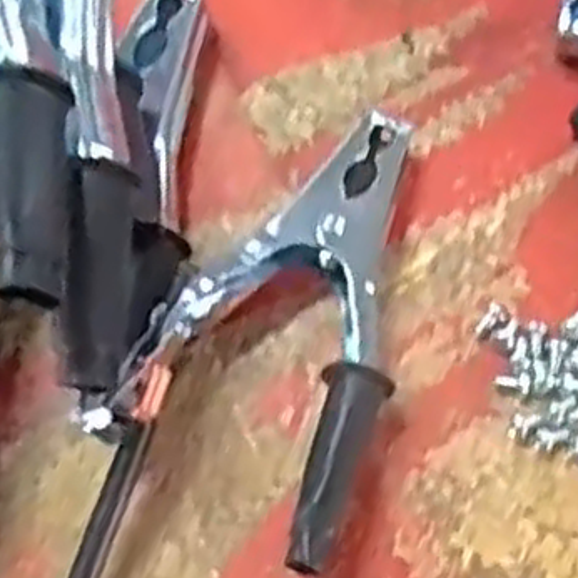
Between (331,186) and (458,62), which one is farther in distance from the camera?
(458,62)

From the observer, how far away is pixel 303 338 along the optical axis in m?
0.375

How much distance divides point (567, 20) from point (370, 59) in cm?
6.8

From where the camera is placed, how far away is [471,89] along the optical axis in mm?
403

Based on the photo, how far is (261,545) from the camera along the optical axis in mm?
351

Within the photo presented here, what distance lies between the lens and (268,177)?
1.294ft

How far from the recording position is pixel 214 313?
37.5 cm

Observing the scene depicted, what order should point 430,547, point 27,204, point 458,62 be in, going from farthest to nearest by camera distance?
point 458,62, point 430,547, point 27,204

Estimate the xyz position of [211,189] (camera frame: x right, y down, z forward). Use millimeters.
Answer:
(-26, -33, 397)

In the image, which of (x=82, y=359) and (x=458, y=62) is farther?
(x=458, y=62)

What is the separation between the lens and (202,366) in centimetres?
37.3

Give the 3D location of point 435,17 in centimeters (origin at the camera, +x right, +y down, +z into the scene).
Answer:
(5.2, -9.5, 41.4)

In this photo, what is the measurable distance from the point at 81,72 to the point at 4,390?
109mm

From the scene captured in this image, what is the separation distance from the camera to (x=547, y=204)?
0.383m

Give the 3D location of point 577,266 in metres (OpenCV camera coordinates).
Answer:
(0.094, -0.007, 0.374)

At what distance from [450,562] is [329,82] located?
16.9 cm

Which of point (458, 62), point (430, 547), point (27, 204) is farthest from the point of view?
point (458, 62)

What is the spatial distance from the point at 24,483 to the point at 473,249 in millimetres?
162

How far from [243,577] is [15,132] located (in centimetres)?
14.6

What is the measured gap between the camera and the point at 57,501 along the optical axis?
361mm

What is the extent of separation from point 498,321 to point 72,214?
13.8 cm

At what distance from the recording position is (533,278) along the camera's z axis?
0.374 metres
